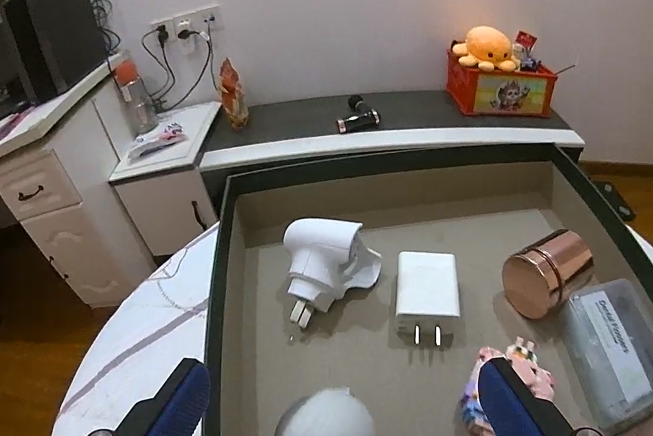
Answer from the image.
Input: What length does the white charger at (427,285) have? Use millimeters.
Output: About 59 millimeters.
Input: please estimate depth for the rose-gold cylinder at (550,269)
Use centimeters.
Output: About 20.1 centimeters.
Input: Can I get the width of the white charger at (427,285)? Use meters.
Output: About 0.039 meters.
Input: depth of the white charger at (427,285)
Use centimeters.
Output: About 22.5 centimeters.
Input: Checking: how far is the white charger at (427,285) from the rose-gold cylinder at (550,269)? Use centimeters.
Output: About 7.9 centimeters.
